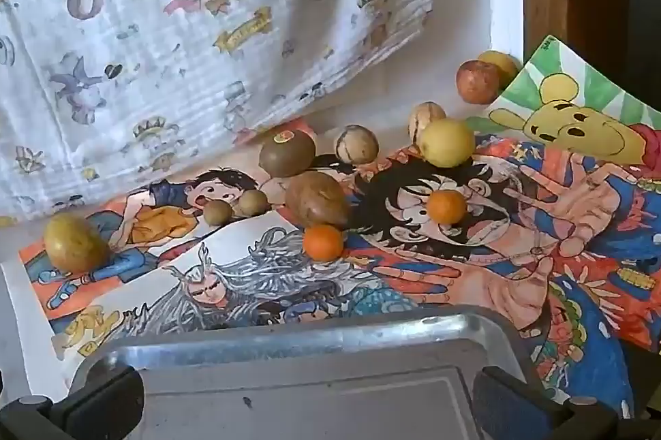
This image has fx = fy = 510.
Prompt: From the camera's view, the space between the kiwi and the red apple lies on which side of the red apple, left or right?
Response: left

Prompt: A horizontal scan of the image sees the yellow-green mango at (75,242) before the yellow lemon. At which edge, left or right, does the scan finish?
Response: right

Prompt: Turning the picture a quarter turn counterclockwise, is the brown mango at (316,199) then below or above the yellow lemon?
Response: below

Prompt: Which side edge of the image is the red apple not nearer to than the yellow-green mango at (75,242), right or left?
Response: left

Prompt: Using the usual image convention with the origin at the top-left corner, which has a greater row index: the yellow lemon or the yellow-green mango at (75,242)?
Response: the yellow-green mango

Prompt: If paint floods the photo upward from the bottom, does the yellow-green mango at (75,242) stay clear of it longer than the kiwi?
Response: no

